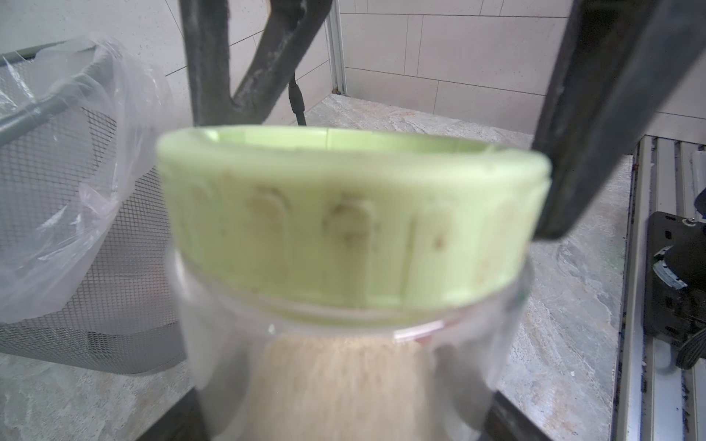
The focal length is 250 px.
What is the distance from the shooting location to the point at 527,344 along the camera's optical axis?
0.295m

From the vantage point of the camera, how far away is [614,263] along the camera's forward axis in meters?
0.343

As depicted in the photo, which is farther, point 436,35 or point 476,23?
point 436,35

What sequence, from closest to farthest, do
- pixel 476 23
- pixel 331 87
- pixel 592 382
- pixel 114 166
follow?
pixel 114 166, pixel 592 382, pixel 476 23, pixel 331 87

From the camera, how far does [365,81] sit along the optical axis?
75.7cm

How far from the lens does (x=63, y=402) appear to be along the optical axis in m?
0.305

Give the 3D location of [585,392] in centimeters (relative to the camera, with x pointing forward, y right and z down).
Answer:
(25.9, 25.7, 15.9)

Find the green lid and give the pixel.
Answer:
(344, 214)

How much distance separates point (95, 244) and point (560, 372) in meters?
0.459

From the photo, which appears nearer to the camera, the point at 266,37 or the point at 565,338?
the point at 266,37

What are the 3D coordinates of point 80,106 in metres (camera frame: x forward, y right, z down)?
(0.163, -0.173, -0.078)

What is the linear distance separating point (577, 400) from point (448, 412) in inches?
12.28

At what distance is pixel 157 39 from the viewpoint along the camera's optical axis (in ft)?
1.397

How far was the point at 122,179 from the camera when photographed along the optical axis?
0.186 metres

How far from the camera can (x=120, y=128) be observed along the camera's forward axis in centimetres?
18.5

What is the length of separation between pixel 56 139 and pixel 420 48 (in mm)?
710

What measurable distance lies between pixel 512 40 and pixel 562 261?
0.449m

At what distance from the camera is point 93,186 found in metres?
0.178
